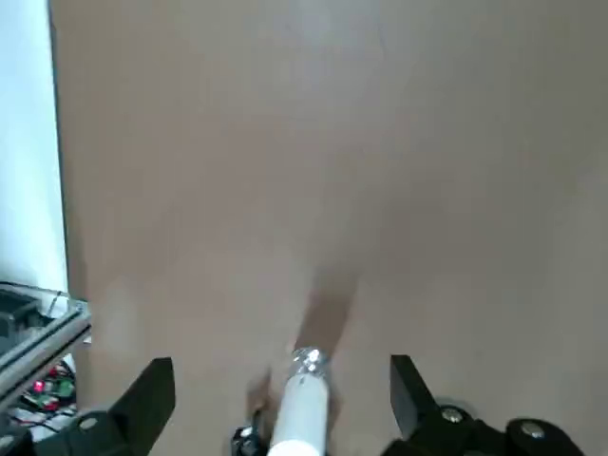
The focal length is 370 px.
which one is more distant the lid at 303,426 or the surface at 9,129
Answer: The surface at 9,129
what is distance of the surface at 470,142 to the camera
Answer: 44.7 cm
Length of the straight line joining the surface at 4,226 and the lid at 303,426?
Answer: 52.8 cm
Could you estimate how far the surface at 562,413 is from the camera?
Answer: 54.0 cm
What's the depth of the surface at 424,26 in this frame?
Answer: 41.6 cm
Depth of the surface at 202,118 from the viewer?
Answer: 47.5 cm
